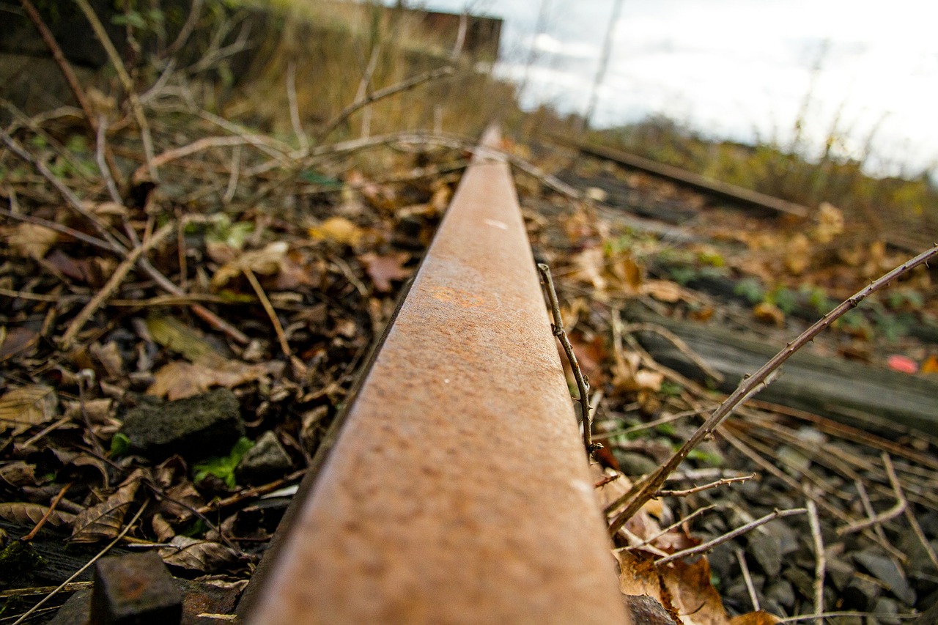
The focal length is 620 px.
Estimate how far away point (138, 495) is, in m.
0.342
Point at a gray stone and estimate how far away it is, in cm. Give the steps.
Location: (187, 426)
Opposite edges: (121, 431), (241, 418)
Apparent size = sqrt((241 - 121)^2 + (431 - 418)^2) = 121 px
Real size ≈ 7.3 cm
Depth = focal length * real size / apparent size = 620 * 7.3 / 121 = 37.4 cm
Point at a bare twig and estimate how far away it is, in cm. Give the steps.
Location: (571, 358)
Opposite edges: (543, 263), (596, 448)
Apparent size = sqrt((596 - 543)^2 + (448 - 263)^2) = 192 px
Real size ≈ 8.4 cm
Depth = focal length * real size / apparent size = 620 * 8.4 / 192 = 27.1 cm
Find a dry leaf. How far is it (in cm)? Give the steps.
Location: (207, 376)
Opposite edges: (146, 390), (283, 365)
Apparent size = sqrt((283 - 146)^2 + (390 - 365)^2) = 139 px
Real size ≈ 9.8 cm
Depth = focal length * real size / apparent size = 620 * 9.8 / 139 = 43.7 cm
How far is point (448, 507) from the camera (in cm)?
17.8
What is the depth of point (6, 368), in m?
0.411
